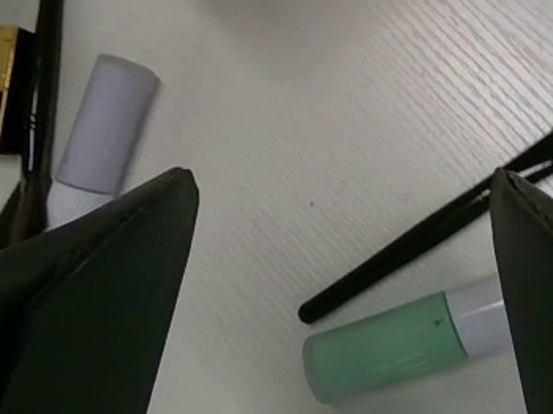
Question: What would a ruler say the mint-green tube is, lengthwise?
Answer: About 2.8 inches.

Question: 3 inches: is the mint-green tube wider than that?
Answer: No.

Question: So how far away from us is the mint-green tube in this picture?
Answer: About 10.8 inches.

